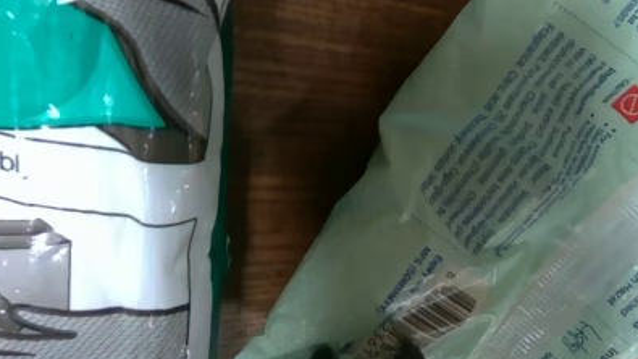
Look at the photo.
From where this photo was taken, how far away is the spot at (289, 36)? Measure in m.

approx. 0.089 m

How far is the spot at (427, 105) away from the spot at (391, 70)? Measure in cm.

approx. 1.5 cm

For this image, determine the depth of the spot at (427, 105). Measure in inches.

approx. 3.4 in

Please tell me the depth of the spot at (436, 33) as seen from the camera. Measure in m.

approx. 0.099 m

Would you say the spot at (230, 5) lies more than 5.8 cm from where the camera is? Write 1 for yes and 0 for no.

1

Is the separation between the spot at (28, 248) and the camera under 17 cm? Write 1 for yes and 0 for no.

1

